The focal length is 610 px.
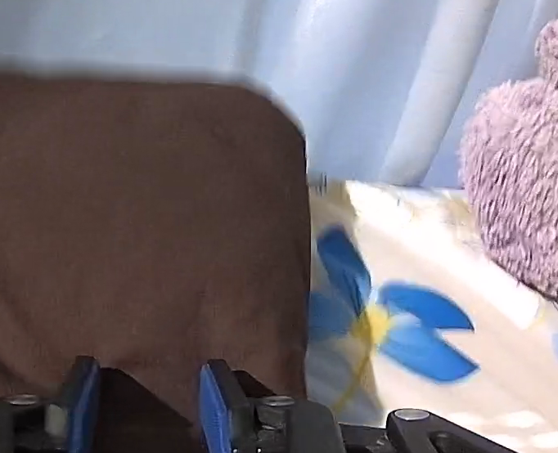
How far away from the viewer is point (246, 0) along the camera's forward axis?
1.021ft

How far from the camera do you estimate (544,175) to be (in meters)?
0.259

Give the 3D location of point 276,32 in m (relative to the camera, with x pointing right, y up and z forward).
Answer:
(0.001, 0.107, 0.327)

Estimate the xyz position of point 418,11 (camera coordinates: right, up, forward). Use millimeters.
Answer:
(84, 121, 331)

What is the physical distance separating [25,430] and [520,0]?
345 mm

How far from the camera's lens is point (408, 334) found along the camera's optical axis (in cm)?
25.3

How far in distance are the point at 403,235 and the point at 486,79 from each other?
128mm

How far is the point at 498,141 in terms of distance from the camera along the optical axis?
275 mm

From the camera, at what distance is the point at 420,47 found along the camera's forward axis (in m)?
0.350

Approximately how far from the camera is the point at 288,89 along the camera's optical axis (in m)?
0.348

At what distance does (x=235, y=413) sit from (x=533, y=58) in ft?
1.097

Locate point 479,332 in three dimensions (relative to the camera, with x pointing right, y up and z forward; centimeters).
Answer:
(9.3, -4.7, 26.5)

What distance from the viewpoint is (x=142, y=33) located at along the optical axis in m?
0.314

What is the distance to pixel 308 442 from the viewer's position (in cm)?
8.2

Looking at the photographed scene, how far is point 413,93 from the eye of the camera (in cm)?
36.7

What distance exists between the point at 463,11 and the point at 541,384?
0.681ft
